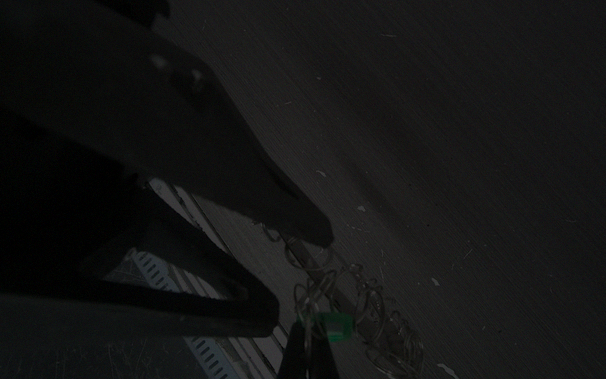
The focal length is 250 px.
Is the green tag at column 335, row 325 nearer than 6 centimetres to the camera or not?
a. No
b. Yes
a.
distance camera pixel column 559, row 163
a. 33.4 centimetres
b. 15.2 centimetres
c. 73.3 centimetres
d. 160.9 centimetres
a.
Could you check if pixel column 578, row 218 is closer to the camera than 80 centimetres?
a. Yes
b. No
a.
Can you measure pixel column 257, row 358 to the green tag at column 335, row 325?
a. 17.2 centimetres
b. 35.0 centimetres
b.
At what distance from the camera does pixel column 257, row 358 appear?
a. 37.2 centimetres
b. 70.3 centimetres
a.
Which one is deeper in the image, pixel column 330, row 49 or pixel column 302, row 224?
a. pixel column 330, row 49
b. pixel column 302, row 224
a.
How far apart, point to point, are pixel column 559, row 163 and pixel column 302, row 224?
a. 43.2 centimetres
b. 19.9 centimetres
a.
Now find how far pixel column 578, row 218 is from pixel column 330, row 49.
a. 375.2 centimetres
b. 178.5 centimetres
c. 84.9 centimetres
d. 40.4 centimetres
d.
